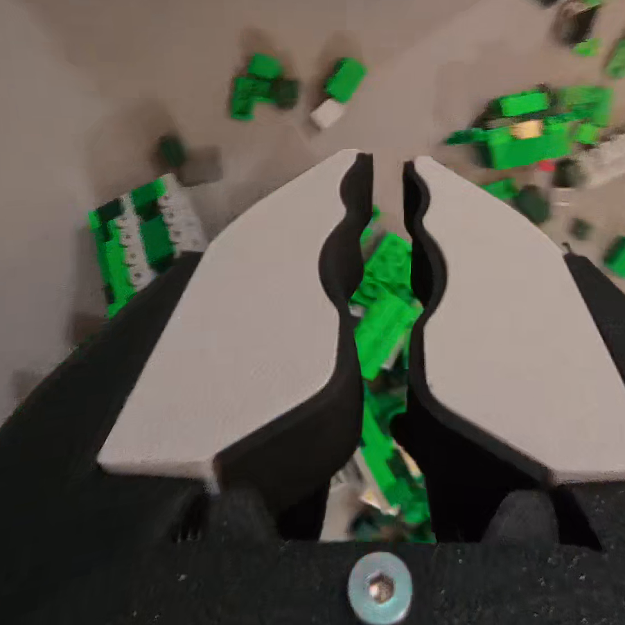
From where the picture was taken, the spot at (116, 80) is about 0.206 meters away.
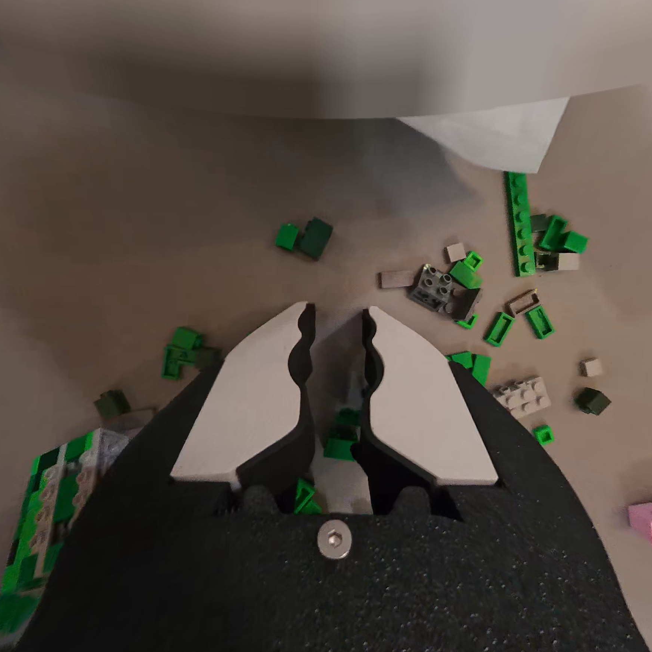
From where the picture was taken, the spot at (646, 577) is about 0.155 meters away.
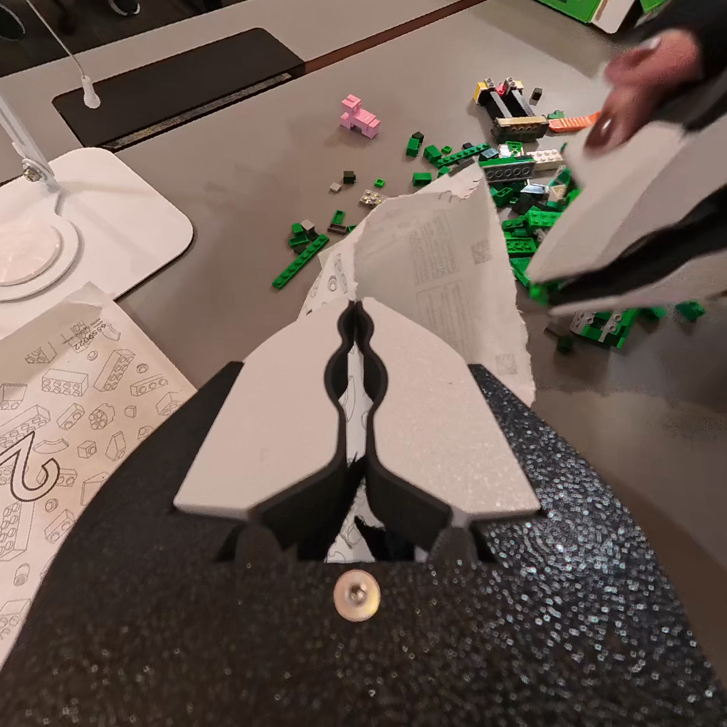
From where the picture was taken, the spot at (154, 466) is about 0.071 meters away.
